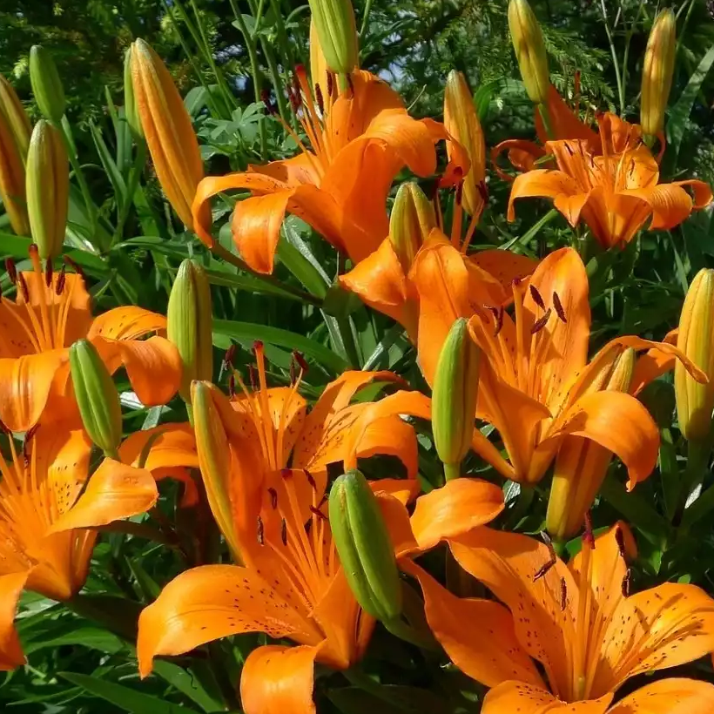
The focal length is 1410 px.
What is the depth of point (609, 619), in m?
0.532
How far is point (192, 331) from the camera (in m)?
0.545
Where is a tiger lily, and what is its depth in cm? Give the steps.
Location: (289, 604)
Edges: (142, 673), (465, 479)
Span in pixels = sqrt((465 - 142)^2 + (673 - 479)^2) = 377 px
True span: about 13.4 cm
Distance = focal length * true span / span in pixels = 1410 * 13.4 / 377 = 50.1 cm
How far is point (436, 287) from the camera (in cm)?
55.6
